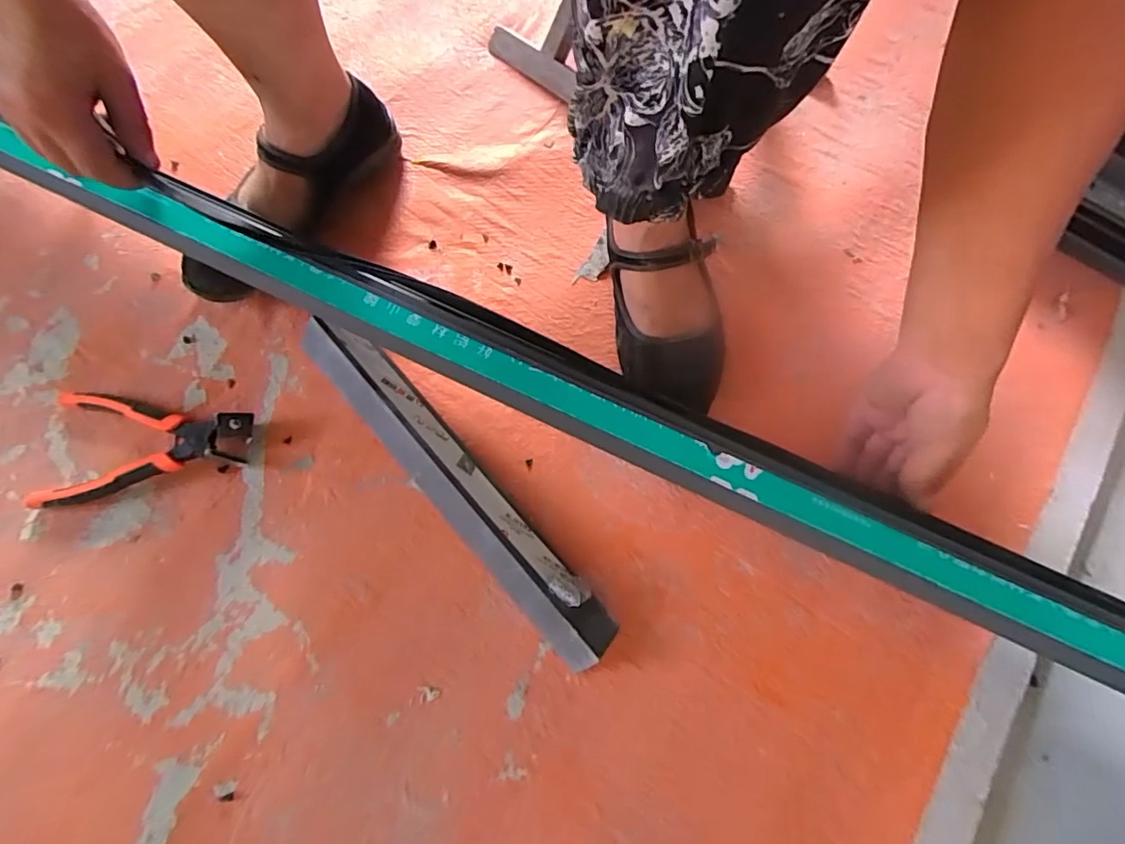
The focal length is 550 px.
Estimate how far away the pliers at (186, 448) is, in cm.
43.5
